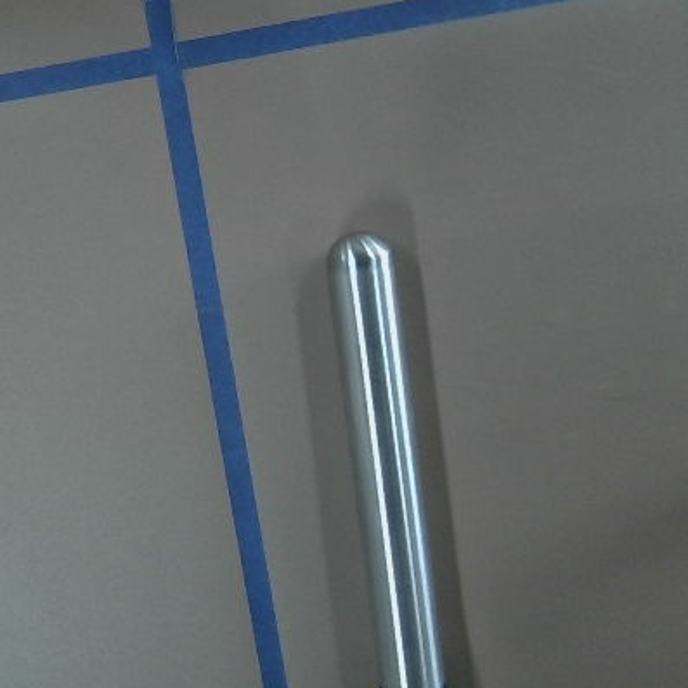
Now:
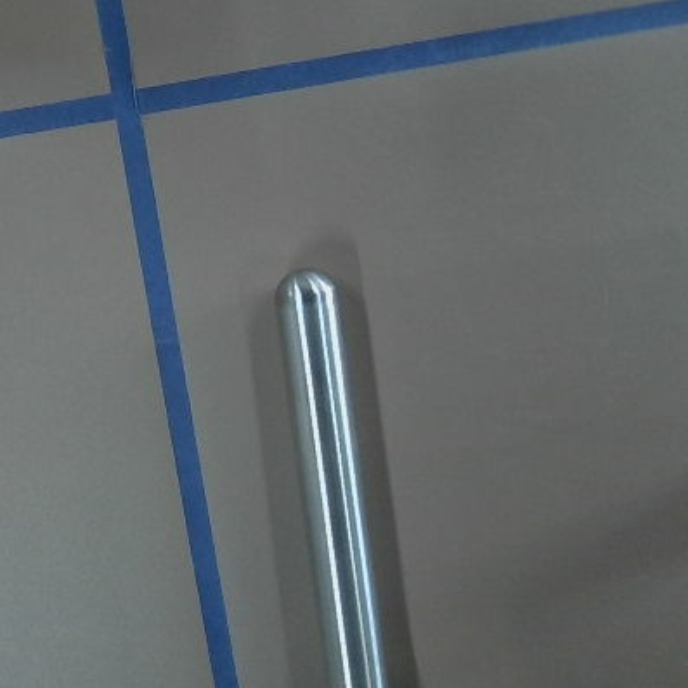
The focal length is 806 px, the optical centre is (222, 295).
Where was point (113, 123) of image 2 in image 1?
[153, 79]
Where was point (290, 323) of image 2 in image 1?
[342, 289]
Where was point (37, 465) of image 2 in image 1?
[75, 440]
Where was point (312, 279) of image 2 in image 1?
[367, 243]
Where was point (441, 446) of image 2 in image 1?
[499, 417]
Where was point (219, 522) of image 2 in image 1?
[265, 498]
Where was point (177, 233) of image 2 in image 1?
[221, 195]
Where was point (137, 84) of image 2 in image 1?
[178, 36]
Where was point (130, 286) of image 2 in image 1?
[172, 252]
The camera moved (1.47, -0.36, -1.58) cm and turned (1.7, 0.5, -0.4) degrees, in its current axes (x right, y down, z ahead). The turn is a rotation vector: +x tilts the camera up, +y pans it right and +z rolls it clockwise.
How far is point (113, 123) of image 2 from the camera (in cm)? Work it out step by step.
Same point in image 1: (153, 79)
Lens distortion: small
With the camera's turn undone = (153, 79) rotated by (-1.7, -0.5, 0.4) degrees = (148, 104)
Shift in x = 148 - 113 = 35 px
Pixels from centre = 148 - 222 = -74 px
Depth = (focal length * move right - pixels from centre * move ahead) / shift = (806 * 1.47 - (-74) * (-1.58)) / 35 = (1184.82 - 116.92) / 35 = 1067.9 / 35 = 30.5 cm
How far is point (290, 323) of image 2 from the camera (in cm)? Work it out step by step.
Same point in image 1: (342, 289)
Lens distortion: small
With the camera's turn undone = (342, 289) rotated by (-1.7, -0.5, 0.4) degrees = (335, 314)
Shift in x = 335 - 290 = 45 px
Pixels from centre = 335 - 222 = 113 px
Depth = (focal length * move right - pixels from centre * move ahead) / shift = (806 * 1.47 - 113 * (-1.58)) / 45 = (1184.82 - (-178.54)) / 45 = 1363.36 / 45 = 30.3 cm
